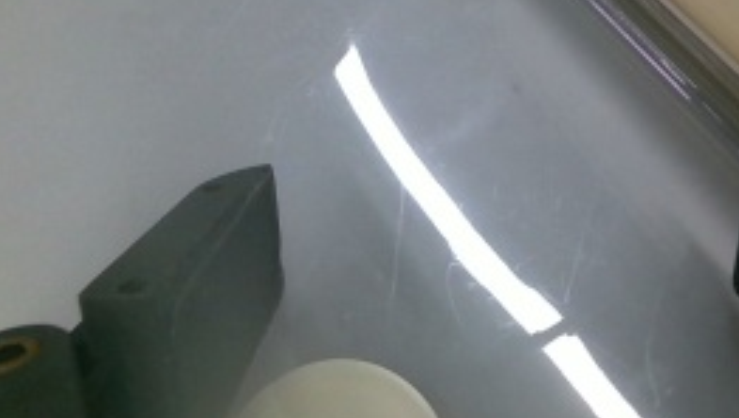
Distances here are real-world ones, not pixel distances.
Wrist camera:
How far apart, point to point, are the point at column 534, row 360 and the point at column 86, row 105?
10.3cm.

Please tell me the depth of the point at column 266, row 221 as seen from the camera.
9.0cm.

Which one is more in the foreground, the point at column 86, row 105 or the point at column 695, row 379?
The point at column 695, row 379.

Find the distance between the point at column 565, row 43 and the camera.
12.6cm.

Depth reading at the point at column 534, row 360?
10.0cm.

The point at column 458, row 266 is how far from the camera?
10.9cm.

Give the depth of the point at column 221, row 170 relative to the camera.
12.4cm.

